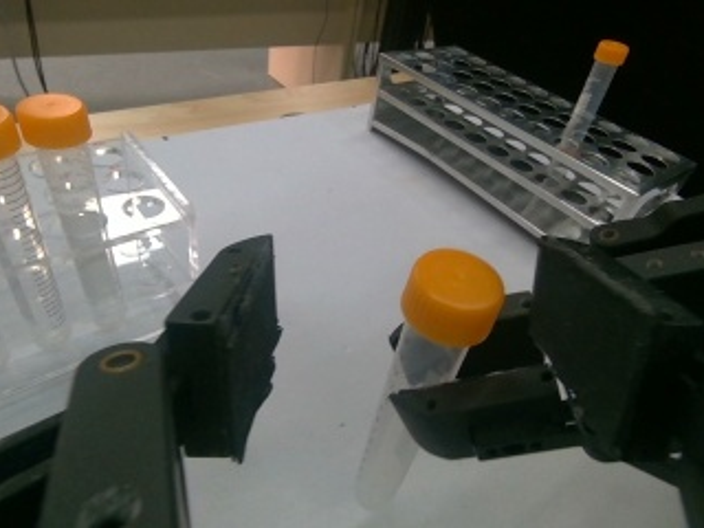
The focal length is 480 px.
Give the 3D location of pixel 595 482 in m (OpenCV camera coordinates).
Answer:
(0.114, 0.103, 0.222)

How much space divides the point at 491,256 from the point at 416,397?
0.804ft

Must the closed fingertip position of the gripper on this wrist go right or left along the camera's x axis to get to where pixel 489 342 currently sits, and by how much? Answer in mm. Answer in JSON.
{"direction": "right", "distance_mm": 29}

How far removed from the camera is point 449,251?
0.113m

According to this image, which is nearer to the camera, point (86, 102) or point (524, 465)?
point (524, 465)

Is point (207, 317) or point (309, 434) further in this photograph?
point (309, 434)

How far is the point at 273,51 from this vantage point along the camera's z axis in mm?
2255

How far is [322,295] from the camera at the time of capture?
287mm

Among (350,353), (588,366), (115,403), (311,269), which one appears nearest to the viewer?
(115,403)

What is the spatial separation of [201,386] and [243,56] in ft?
8.623

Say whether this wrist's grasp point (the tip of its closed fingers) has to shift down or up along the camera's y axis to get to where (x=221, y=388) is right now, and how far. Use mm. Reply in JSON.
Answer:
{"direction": "down", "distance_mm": 17}

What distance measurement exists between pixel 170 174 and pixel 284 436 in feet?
0.738

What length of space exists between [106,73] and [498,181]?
2.135 m

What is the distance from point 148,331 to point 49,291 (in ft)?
0.186

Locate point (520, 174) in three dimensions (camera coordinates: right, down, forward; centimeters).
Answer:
(12.5, -6.6, 35.3)

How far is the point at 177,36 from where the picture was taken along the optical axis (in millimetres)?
1412

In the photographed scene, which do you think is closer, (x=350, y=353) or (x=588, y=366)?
(x=588, y=366)

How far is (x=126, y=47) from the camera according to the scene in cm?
135.8

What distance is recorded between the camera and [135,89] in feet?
6.422

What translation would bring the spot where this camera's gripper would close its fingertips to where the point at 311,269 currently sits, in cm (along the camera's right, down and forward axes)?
(-3.6, 0.1, 19.0)

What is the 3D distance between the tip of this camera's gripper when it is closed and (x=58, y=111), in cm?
13.0

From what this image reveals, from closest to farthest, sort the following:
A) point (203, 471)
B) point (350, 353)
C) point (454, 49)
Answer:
point (203, 471)
point (350, 353)
point (454, 49)

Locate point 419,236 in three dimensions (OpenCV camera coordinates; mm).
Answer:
(49, -20, 347)

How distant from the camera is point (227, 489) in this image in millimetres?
194

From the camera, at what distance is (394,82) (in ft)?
1.477

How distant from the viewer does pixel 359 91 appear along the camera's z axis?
1.917 feet

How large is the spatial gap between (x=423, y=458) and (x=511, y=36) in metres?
1.225
